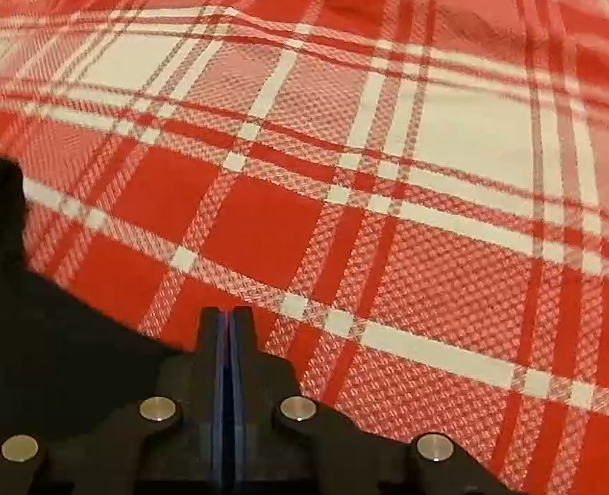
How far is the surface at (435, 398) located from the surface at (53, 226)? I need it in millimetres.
~142 millimetres
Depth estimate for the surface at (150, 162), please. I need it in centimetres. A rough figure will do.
~16 centimetres
